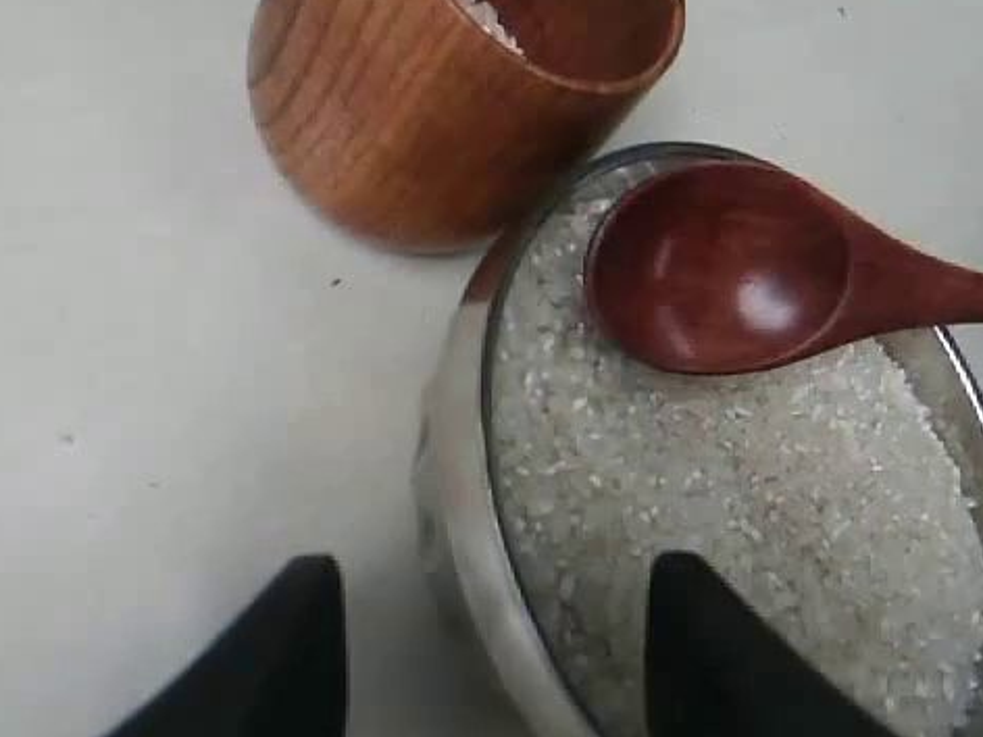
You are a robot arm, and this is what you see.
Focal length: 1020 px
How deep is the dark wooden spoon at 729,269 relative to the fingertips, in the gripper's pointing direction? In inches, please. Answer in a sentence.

Along the tool axis, the dark wooden spoon at 729,269 sits beyond the tool tip by 3.5in.

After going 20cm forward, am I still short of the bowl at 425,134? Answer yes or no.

No.

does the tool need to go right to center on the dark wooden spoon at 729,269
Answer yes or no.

Yes.

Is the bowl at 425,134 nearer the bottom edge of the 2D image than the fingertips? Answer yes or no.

No.

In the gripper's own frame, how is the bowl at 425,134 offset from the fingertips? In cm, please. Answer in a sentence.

The hand-frame displacement from the fingertips to the bowl at 425,134 is 1.2cm to the left, 4.5cm up and 8.9cm forward.

